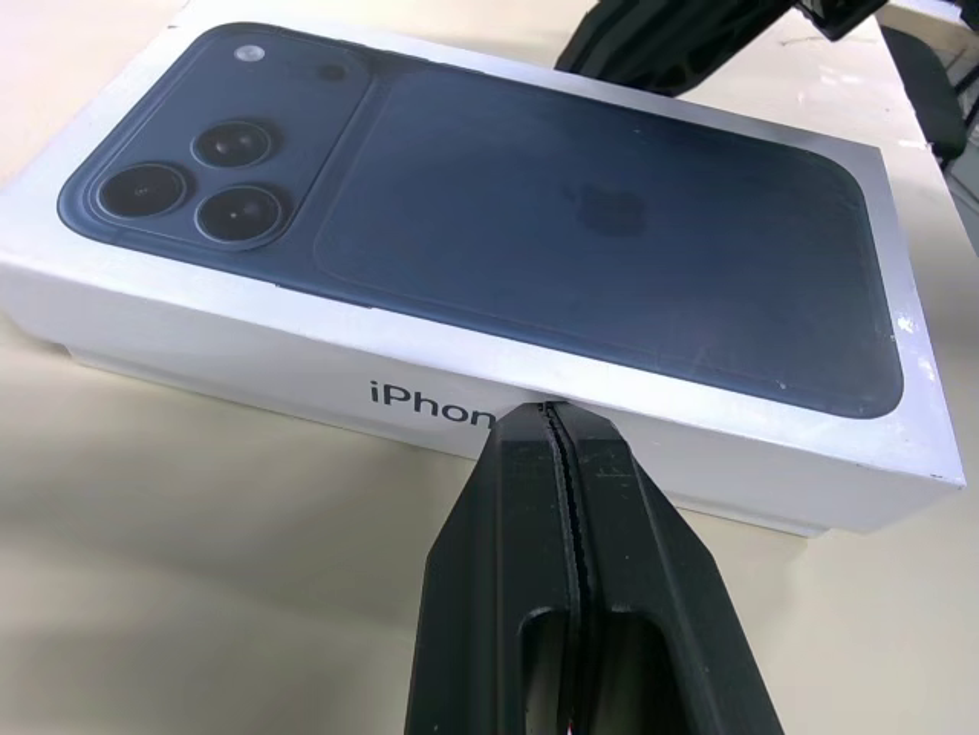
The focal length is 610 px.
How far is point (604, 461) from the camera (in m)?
0.072
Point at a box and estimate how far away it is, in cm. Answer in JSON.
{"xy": [753, 458], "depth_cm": 9.9}
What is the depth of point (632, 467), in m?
0.072
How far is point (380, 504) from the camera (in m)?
0.111
